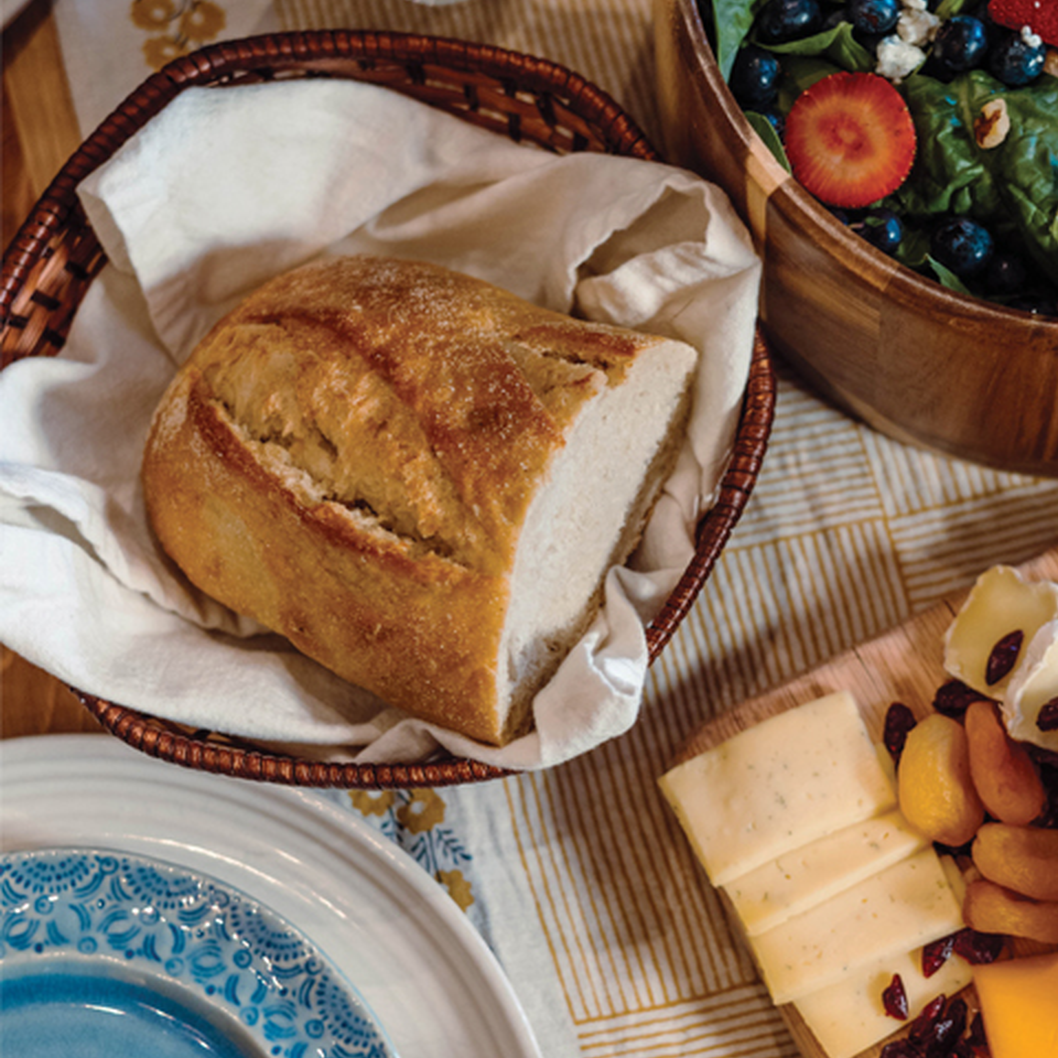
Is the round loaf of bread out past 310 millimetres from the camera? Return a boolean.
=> true
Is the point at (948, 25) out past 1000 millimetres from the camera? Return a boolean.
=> false
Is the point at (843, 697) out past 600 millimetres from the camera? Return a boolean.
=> true
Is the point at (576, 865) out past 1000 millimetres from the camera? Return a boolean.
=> false
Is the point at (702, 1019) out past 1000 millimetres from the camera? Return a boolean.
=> false
